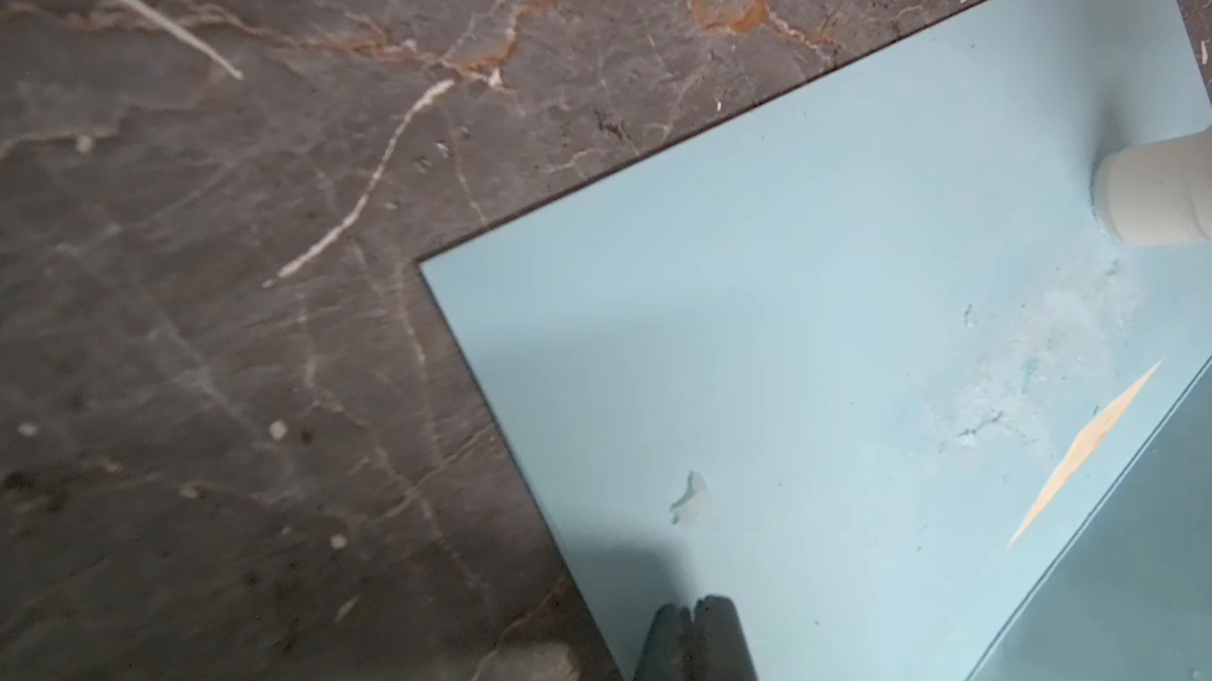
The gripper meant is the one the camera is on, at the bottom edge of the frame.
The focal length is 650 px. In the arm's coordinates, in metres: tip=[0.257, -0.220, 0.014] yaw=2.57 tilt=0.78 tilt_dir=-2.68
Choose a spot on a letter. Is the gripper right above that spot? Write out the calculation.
Letter: at (1082, 452)
Where the gripper would land: (675, 641)
Offset right in the image: about 0.102 m
Offset up in the image: about 0.023 m
Image right, in the arm's axes = (cos(yaw), sin(yaw)) = (cos(2.57), sin(2.57)) = (-0.841, 0.541)
Image up, in the arm's axes = (-sin(yaw), cos(yaw)) = (-0.541, -0.841)
Move = offset right * image right + offset up * image up = 0.102 * (-0.841, 0.541) + 0.023 * (-0.541, -0.841) = (-0.098, 0.036) m
Target = tip + move = (0.257, -0.220) + (-0.098, 0.036) = (0.159, -0.184) m
Length of the move = sqrt((-0.098)^2 + 0.036^2) = 0.104 m
Lined up (within 0.02 m)? 0.104 >= 0.02, so no
